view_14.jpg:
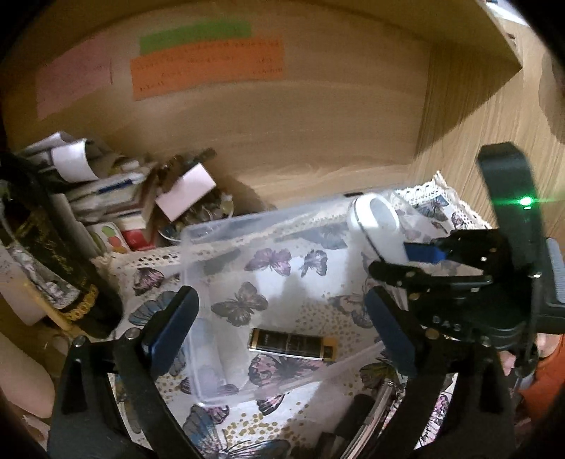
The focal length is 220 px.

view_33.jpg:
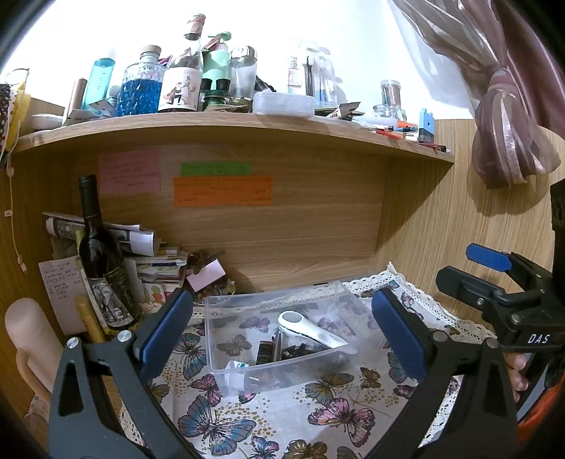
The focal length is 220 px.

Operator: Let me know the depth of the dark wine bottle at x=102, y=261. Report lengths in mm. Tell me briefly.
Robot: Roughly 213 millimetres from the viewpoint.
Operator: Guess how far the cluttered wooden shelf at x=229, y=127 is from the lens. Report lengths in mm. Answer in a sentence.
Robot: I'd estimate 209 millimetres.
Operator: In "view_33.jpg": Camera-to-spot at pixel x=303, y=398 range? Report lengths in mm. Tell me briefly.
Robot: Around 228 millimetres.
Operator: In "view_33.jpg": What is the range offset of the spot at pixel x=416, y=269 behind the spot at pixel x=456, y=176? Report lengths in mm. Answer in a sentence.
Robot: I'd say 118 millimetres.
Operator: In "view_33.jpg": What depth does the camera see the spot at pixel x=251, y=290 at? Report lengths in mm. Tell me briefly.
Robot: Depth: 505 millimetres.
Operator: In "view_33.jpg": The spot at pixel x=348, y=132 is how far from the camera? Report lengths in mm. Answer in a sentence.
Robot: The depth is 240 millimetres.
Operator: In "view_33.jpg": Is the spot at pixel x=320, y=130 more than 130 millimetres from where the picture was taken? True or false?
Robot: True
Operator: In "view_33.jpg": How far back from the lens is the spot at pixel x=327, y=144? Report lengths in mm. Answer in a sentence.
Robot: I'd estimate 345 millimetres.
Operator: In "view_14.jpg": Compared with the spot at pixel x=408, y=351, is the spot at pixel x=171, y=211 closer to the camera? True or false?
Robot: False
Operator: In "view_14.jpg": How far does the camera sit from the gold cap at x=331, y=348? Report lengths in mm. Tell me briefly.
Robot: Roughly 168 millimetres from the viewpoint.
